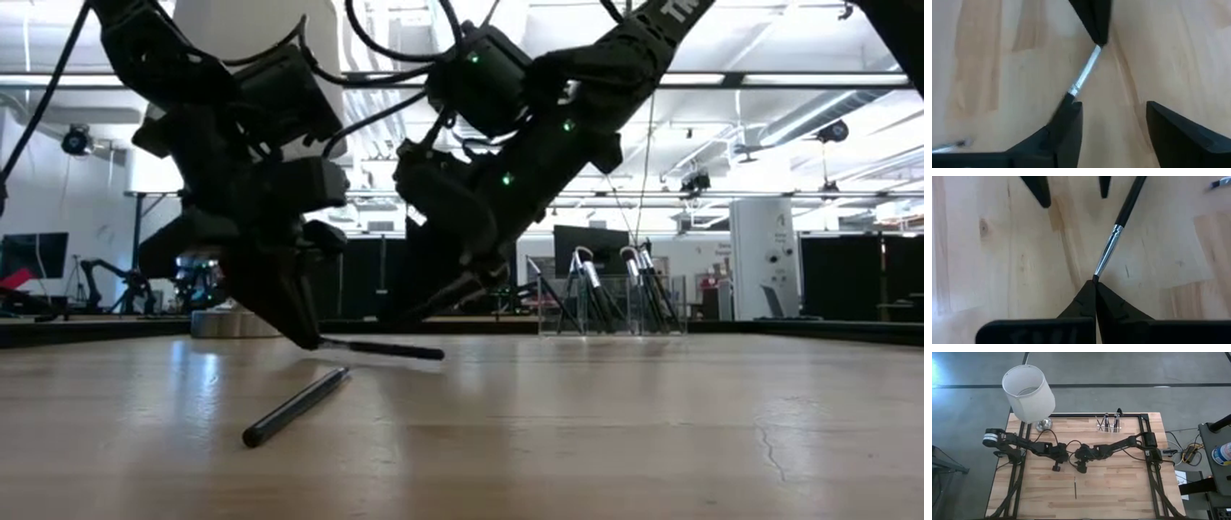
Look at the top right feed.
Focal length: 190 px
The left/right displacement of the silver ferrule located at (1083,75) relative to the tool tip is 2.3 cm left.
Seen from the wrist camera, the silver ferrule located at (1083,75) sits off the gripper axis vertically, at 0.6 cm up.
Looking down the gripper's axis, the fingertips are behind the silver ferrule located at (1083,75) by 4.4 cm.
